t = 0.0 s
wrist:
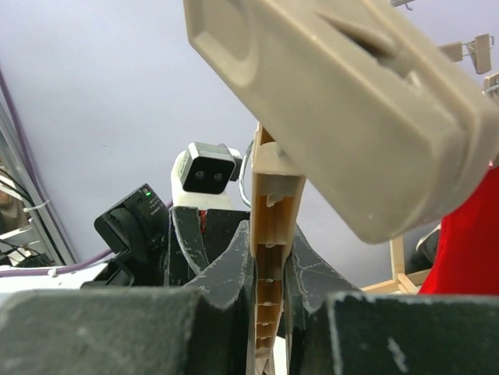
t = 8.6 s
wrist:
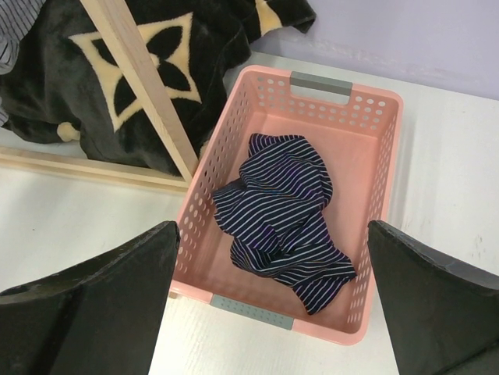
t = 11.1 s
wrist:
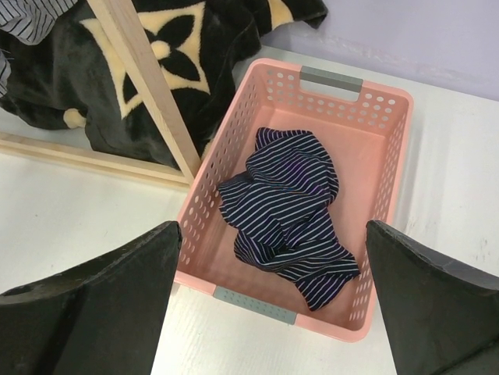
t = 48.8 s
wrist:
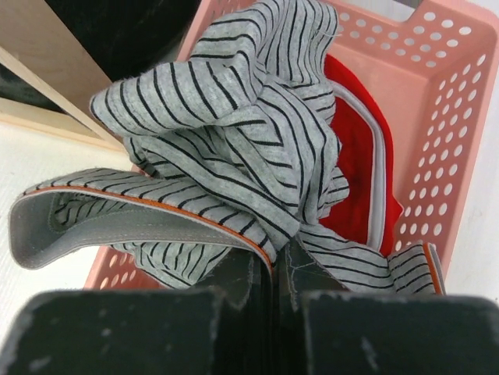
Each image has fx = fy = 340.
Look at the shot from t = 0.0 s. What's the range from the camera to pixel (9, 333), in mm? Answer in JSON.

{"value_mm": 34}

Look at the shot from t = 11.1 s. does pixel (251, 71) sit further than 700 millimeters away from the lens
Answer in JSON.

{"value": false}

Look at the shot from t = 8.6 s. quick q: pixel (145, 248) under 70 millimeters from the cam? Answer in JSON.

{"value": false}

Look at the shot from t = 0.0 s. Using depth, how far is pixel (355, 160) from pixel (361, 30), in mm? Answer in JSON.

{"value_mm": 26}

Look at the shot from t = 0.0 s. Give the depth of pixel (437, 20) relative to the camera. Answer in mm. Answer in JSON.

{"value_mm": 611}

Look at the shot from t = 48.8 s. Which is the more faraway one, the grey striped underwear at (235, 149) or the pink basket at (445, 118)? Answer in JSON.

{"value": "pink basket"}

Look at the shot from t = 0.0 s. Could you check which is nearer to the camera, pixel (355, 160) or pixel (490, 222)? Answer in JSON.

{"value": "pixel (355, 160)"}

